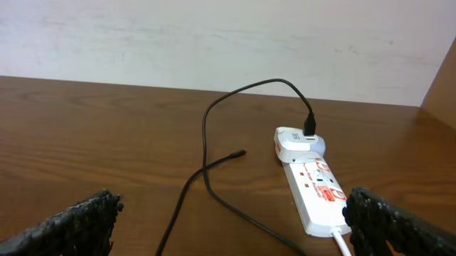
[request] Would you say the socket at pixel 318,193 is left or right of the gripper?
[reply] right
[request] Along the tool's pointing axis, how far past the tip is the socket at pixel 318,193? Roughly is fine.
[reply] 0.16 m
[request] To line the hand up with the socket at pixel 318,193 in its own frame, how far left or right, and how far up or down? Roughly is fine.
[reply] right: 0.12 m, down: 0.13 m
